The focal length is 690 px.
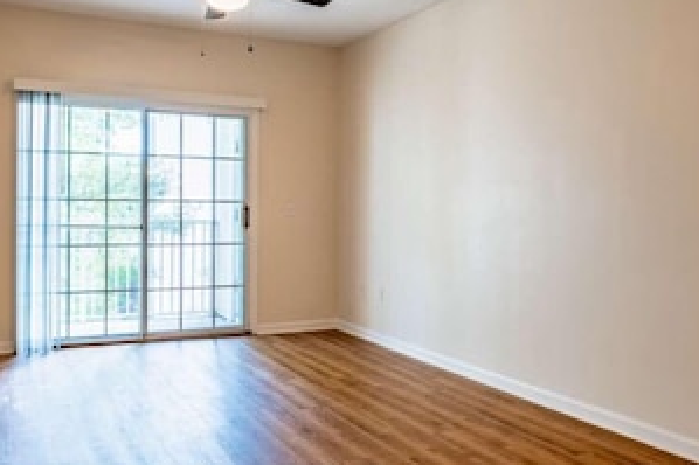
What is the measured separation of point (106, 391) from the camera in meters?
4.48

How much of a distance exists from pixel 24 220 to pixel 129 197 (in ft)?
2.95

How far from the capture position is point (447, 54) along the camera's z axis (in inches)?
207

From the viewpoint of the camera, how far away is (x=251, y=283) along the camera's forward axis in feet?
21.4

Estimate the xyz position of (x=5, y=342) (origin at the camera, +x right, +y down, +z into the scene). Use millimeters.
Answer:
(-2810, 894, 5564)

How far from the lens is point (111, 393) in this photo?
174 inches

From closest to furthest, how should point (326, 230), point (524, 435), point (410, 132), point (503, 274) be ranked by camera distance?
point (524, 435)
point (503, 274)
point (410, 132)
point (326, 230)

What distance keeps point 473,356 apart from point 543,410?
817 millimetres

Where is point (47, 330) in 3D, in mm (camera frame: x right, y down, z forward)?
(-2468, 799, 5574)

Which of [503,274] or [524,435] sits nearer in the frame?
[524,435]

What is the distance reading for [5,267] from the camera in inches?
218

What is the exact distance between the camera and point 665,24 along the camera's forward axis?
11.7 ft

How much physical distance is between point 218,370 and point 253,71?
2.85m

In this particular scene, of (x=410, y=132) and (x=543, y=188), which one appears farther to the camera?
(x=410, y=132)

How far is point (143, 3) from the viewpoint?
17.5 feet

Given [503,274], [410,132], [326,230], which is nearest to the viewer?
[503,274]

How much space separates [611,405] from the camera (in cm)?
391

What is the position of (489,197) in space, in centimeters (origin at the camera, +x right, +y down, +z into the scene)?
(98, -25, 482)

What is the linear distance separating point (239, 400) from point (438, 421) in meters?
1.24

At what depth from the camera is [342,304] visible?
683 centimetres

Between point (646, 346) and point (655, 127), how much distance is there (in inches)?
45.6

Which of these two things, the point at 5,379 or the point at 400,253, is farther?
the point at 400,253

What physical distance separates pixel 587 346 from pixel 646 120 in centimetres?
133
